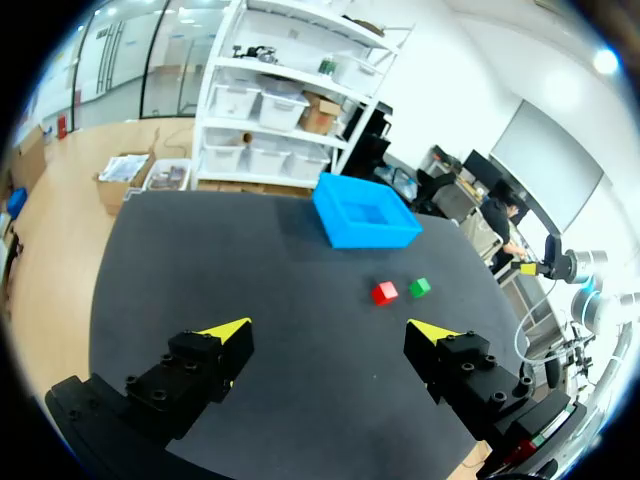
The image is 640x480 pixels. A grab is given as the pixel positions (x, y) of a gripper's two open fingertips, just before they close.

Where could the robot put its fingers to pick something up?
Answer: [[375, 281], [391, 309]]

